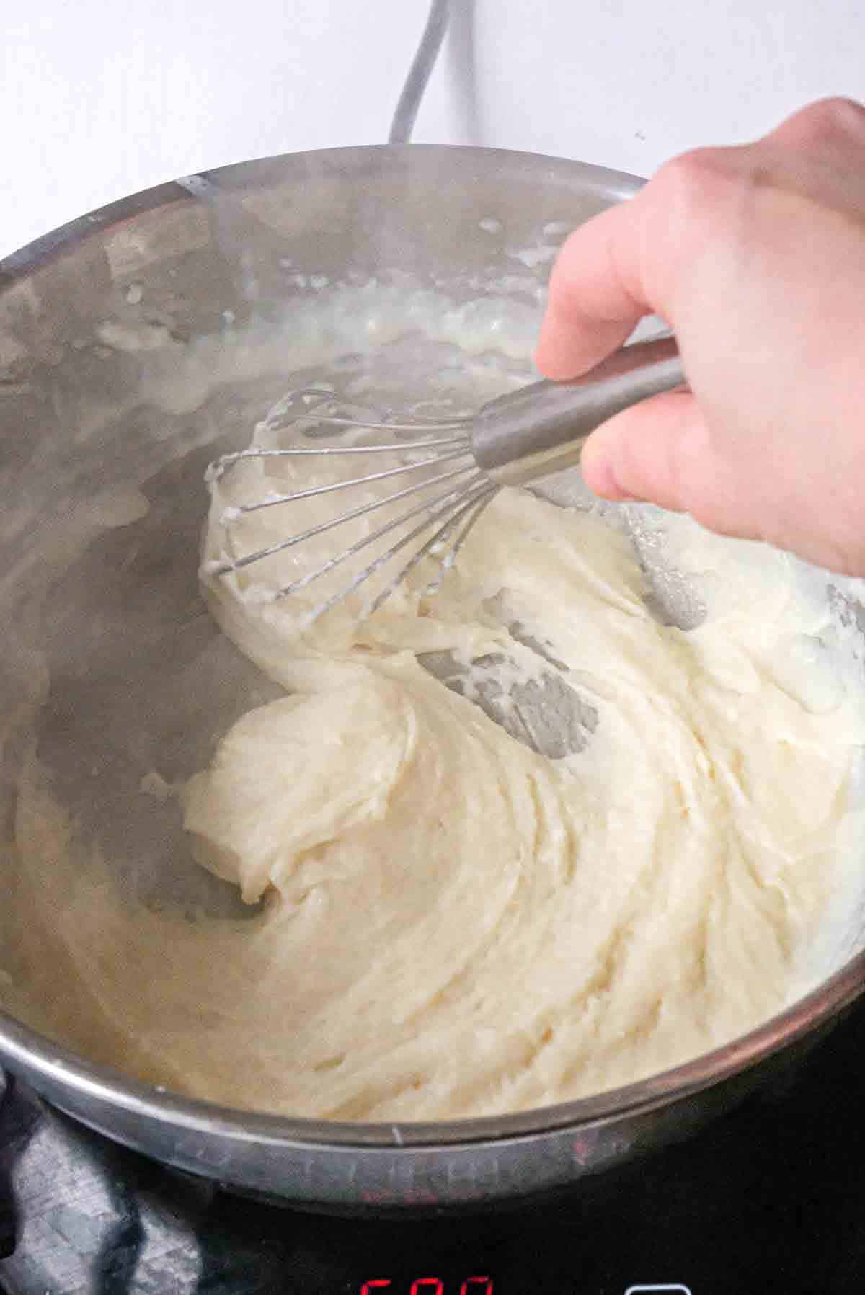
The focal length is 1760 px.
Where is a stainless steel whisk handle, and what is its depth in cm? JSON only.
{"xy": [567, 412], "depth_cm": 45.2}
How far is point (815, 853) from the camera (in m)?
0.558
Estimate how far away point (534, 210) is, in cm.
59.5
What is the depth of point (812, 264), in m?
0.355
